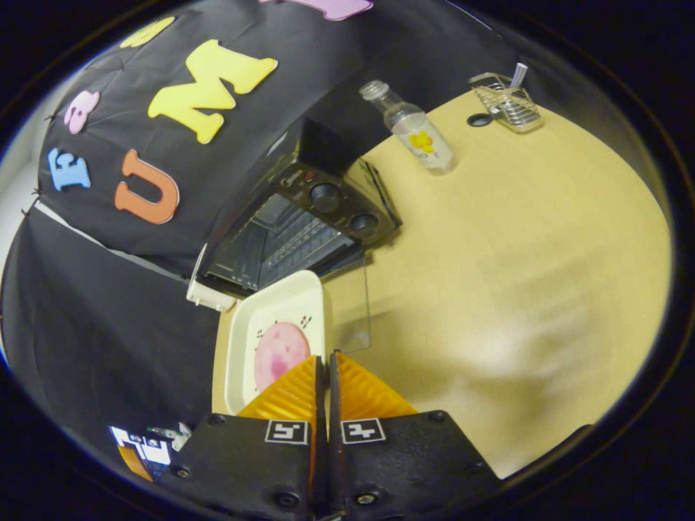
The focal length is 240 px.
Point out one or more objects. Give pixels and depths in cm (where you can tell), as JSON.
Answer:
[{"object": "food", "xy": [281, 351], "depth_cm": 17.5}, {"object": "wire rack", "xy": [506, 101]}, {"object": "oven", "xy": [298, 223], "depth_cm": 49.2}, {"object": "door", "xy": [352, 304], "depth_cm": 35.4}, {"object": "table", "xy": [510, 276], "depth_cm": 21.0}, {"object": "bottle", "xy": [415, 129], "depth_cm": 26.2}]

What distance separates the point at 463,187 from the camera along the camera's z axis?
0.988 ft

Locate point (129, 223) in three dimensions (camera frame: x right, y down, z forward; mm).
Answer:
(-924, -195, 653)

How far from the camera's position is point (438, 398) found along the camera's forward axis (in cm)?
19.8

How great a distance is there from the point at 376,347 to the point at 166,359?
124.0 centimetres

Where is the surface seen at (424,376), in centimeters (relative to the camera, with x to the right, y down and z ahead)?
(9.2, 14.8, 22.5)

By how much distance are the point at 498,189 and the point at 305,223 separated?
37.0 centimetres

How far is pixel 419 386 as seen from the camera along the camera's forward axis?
0.724ft

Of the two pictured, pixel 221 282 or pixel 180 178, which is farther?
pixel 180 178

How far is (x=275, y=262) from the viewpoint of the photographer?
47.9cm

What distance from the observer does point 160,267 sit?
2.990 ft

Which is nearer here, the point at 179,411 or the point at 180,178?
the point at 180,178

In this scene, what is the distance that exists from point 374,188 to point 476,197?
6.18 inches

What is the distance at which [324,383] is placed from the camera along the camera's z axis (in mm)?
113

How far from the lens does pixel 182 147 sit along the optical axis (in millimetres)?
483

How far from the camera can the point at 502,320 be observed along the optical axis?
0.196 m

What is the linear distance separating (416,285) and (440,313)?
2.23 inches

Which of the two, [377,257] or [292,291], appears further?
[377,257]
